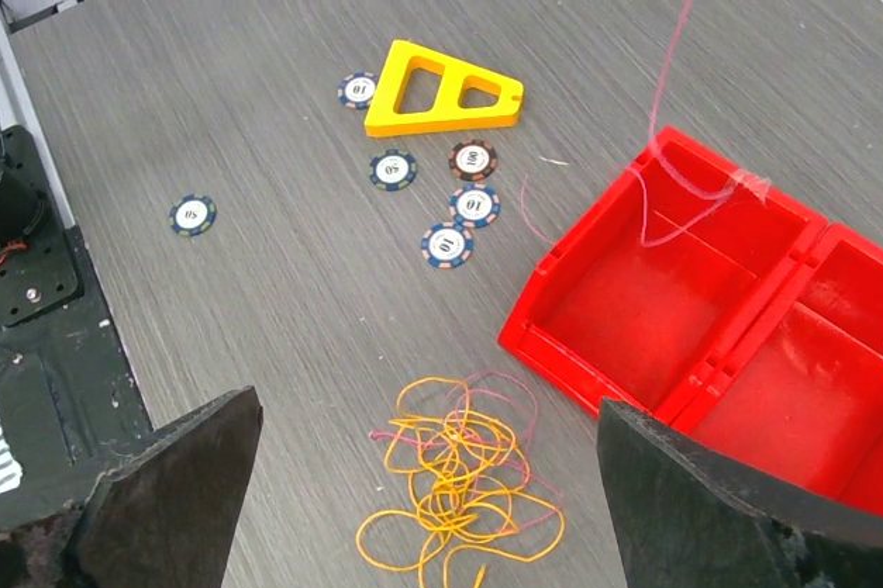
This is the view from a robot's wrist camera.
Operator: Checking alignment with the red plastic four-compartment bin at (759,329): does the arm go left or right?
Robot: right
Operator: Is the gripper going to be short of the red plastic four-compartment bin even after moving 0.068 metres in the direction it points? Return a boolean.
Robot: True
